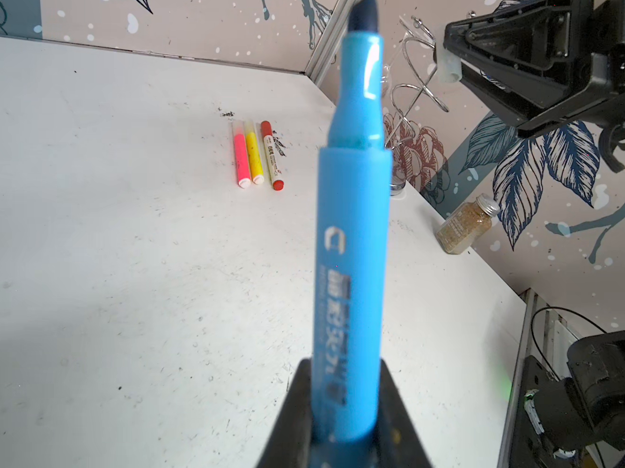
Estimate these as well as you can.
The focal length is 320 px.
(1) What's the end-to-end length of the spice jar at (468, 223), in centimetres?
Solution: about 11.9 centimeters
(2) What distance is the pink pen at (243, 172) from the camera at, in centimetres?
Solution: about 42.6 centimeters
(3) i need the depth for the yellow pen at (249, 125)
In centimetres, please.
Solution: about 51.4 centimeters
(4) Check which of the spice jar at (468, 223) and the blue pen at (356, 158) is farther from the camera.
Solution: the spice jar
